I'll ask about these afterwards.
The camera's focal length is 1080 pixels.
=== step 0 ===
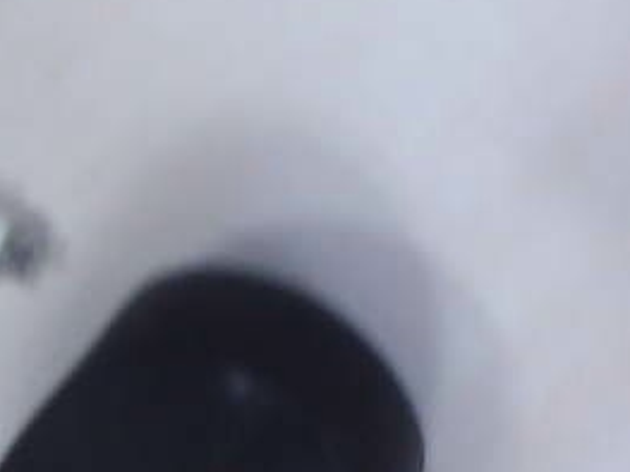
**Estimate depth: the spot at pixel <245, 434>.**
I'd say 164 mm.

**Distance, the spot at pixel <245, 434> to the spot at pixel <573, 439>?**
They're about 59 mm apart.

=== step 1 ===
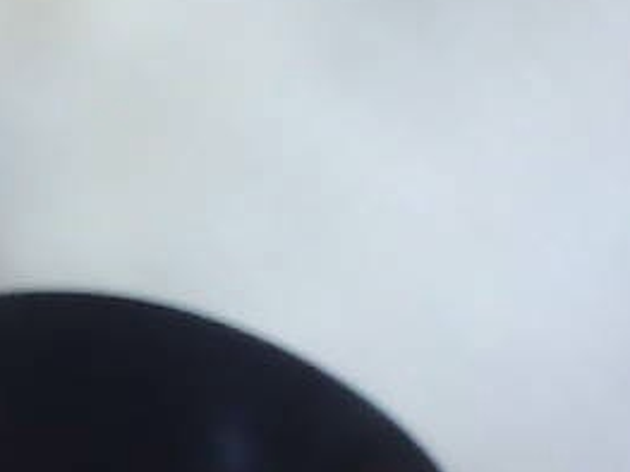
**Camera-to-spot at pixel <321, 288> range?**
The spot at pixel <321, 288> sits about 208 mm away.

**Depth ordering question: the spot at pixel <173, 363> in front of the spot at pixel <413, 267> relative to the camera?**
Yes.

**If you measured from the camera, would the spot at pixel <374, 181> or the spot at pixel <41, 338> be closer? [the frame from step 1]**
The spot at pixel <41, 338> is nearer.

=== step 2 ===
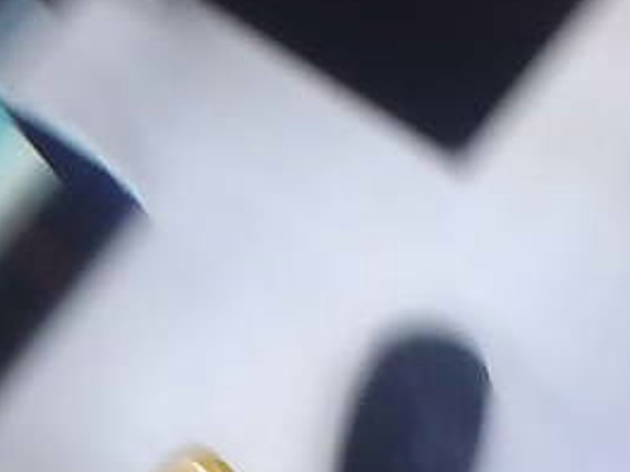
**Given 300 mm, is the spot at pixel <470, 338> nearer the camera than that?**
No.

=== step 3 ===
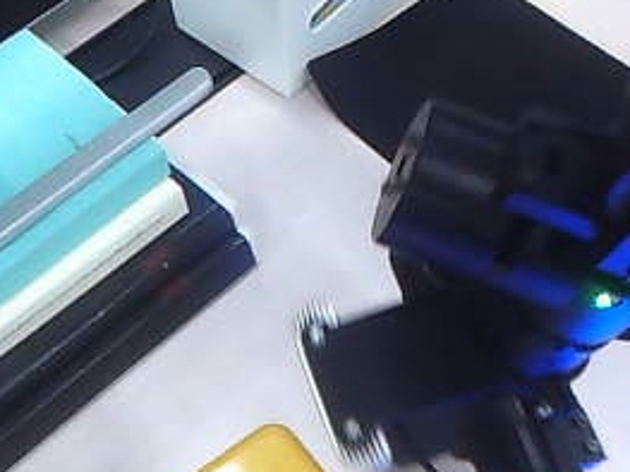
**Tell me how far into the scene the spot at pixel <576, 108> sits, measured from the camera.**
The camera is 763 mm from the spot at pixel <576, 108>.

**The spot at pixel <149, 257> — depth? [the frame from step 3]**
Roughly 651 mm from the viewpoint.

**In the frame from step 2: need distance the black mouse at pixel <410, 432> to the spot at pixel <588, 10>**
That's roughly 258 mm.

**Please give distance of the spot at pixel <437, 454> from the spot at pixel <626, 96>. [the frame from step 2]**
About 218 mm.

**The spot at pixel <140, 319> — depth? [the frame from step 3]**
The spot at pixel <140, 319> sits about 652 mm away.

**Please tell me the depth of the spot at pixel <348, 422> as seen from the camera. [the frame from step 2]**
About 523 mm.

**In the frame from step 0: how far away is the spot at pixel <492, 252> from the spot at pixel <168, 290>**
~55 mm

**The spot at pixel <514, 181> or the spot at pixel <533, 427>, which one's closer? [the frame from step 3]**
That's the spot at pixel <514, 181>.

